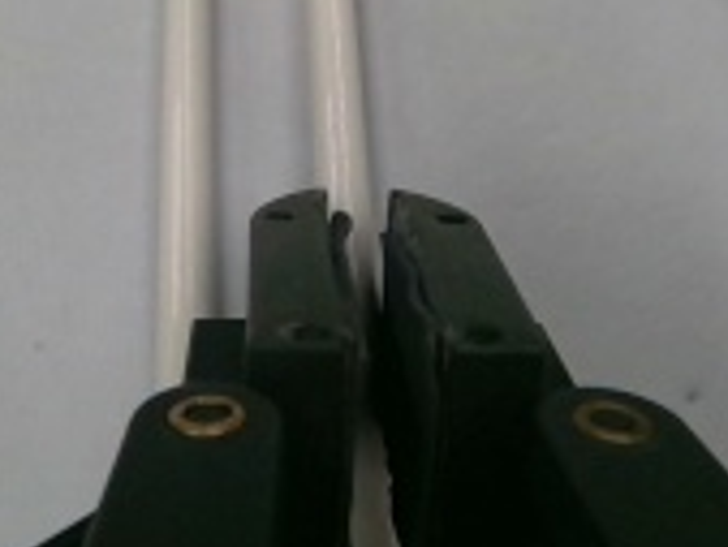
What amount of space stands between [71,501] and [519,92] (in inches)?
2.96

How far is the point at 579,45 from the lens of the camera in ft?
0.417

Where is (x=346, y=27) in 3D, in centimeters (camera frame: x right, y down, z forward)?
(-0.2, -3.3, 12.3)

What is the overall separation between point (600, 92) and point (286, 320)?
6.8 centimetres

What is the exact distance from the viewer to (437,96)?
0.123 meters

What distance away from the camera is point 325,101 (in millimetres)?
120

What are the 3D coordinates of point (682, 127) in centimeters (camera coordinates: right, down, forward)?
(4.1, -1.9, 12.5)

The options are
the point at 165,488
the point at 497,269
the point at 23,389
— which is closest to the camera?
the point at 165,488

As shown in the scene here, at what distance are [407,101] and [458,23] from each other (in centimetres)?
1.4

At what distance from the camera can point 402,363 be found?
0.083 metres

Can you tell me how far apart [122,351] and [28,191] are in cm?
2.4

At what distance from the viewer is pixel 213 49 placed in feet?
0.398

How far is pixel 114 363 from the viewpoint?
109 mm

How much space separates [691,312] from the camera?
0.388ft

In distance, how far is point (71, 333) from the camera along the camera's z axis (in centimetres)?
10.9

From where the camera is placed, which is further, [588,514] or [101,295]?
[101,295]

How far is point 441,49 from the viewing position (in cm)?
12.5

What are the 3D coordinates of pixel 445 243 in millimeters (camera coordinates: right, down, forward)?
(7, -3, 87)

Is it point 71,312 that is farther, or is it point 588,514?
point 71,312

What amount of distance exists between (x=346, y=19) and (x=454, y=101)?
0.059 feet

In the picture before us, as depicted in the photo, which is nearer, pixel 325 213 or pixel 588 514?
pixel 588 514

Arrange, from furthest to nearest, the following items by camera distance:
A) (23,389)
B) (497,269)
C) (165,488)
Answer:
(23,389) > (497,269) > (165,488)

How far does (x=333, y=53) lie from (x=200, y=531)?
0.258 ft
